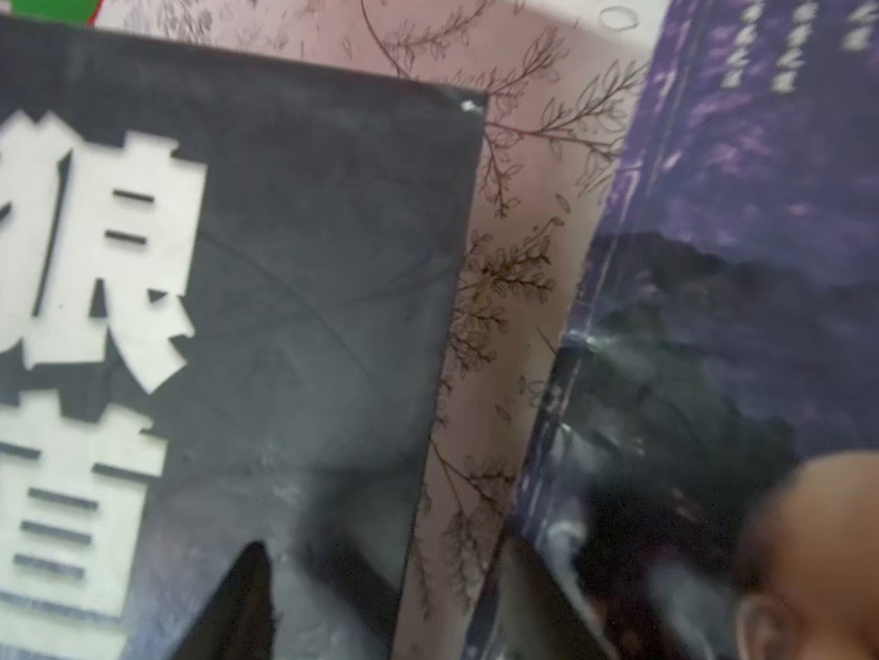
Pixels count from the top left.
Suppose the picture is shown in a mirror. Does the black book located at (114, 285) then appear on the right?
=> Yes
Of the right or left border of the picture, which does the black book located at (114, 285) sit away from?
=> Right
